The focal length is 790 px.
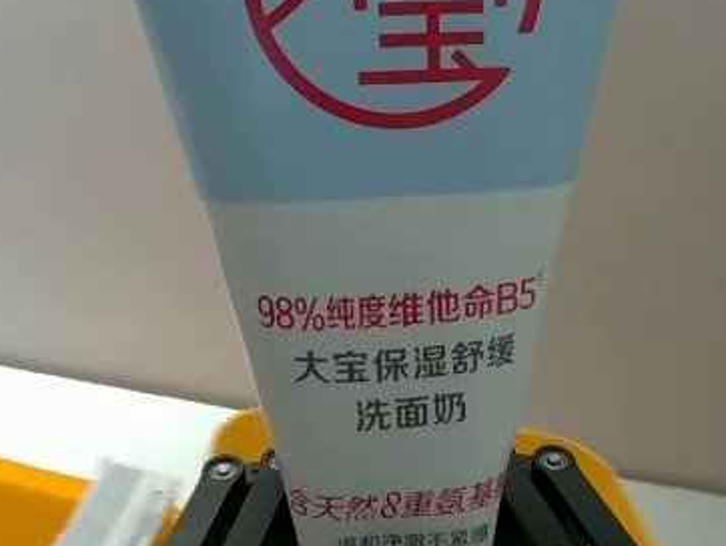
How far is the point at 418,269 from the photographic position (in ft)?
0.321

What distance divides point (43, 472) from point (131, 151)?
17.9 cm

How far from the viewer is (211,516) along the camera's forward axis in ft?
0.457

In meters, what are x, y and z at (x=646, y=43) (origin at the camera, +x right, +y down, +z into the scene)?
(0.142, -0.114, 0.397)

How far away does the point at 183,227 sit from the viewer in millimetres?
459

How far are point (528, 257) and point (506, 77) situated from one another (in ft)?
0.080

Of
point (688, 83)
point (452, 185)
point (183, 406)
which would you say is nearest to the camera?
point (452, 185)

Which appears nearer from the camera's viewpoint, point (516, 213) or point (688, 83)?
point (516, 213)

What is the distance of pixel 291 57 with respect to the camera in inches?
3.34

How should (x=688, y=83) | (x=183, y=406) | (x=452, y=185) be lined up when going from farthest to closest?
(x=183, y=406) → (x=688, y=83) → (x=452, y=185)

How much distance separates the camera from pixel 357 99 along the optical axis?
3.42 inches

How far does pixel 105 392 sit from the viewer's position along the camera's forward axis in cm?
51.9

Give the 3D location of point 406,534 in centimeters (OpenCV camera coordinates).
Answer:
(0.7, 4.1, 12.2)

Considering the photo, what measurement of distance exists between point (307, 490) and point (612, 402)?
16.89 inches

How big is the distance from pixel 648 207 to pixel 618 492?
0.156 metres

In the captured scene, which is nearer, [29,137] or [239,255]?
[239,255]

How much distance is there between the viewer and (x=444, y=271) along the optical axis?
0.323 ft

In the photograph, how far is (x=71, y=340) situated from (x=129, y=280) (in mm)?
66

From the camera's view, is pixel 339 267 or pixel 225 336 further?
pixel 225 336

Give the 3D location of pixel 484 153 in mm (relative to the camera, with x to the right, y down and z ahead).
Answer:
(14, -14, 91)

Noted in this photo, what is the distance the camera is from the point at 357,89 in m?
0.086

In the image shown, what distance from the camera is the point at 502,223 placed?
0.316 feet

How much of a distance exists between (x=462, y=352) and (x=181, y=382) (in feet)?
1.435
